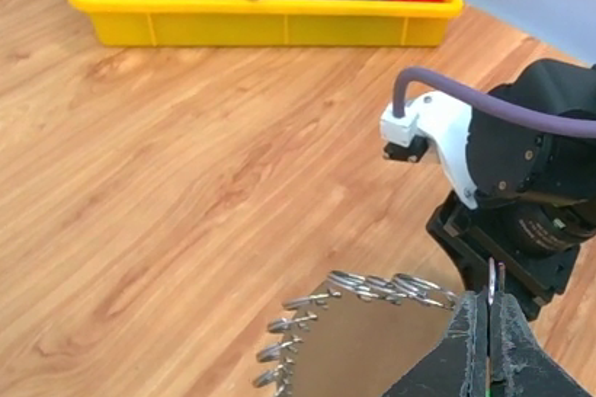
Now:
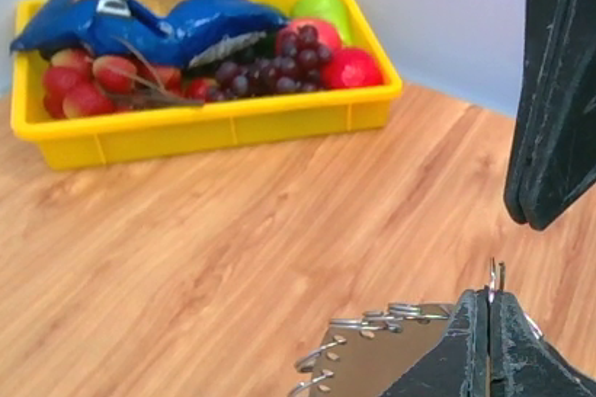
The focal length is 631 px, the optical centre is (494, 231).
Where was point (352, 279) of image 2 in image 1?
[389, 196]
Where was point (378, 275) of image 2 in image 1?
[416, 196]
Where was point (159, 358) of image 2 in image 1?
[192, 246]
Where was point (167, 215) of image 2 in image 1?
[212, 106]
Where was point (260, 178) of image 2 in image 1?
[308, 81]
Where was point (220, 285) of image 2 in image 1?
[258, 183]
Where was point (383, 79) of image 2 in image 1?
out of view
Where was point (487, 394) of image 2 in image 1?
on the gripper
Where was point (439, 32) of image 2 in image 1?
out of view
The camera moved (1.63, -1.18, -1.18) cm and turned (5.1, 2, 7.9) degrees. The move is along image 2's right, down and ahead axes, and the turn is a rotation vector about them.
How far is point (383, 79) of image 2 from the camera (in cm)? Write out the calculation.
In image 1: out of view, so can't triangulate
Depth by eye ≈ 72.3 cm
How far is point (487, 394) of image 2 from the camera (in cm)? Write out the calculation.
In image 1: it moves with the camera, so can't triangulate
Depth by eye ≈ 8.9 cm
